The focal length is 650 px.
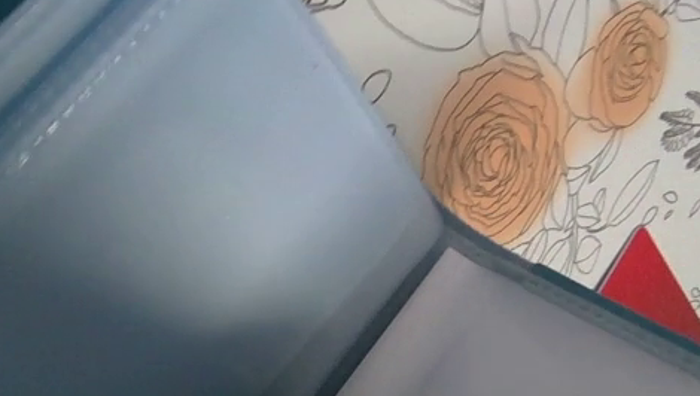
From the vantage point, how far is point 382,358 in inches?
3.96

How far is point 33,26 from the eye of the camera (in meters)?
0.060

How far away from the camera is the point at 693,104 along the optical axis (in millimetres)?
162

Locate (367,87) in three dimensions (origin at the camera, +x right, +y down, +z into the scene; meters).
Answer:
(0.002, -0.017, 0.103)

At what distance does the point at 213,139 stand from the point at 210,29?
12 mm

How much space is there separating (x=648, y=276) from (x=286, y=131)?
0.125 metres

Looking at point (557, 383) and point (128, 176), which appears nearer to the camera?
point (128, 176)

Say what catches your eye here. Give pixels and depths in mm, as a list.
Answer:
- card holder (149, 234): 72 mm

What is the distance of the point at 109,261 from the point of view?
0.229 ft

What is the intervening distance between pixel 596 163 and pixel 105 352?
0.366 ft

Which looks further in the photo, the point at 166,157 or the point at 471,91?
the point at 471,91

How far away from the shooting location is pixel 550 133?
5.23 inches

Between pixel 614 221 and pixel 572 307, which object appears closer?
pixel 572 307

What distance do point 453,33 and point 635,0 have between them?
5.1 centimetres

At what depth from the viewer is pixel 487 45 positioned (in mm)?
117

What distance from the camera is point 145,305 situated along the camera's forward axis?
7.4 cm

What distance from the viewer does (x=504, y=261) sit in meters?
0.103

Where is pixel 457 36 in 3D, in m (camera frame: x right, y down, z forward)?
(0.018, -0.027, 0.112)
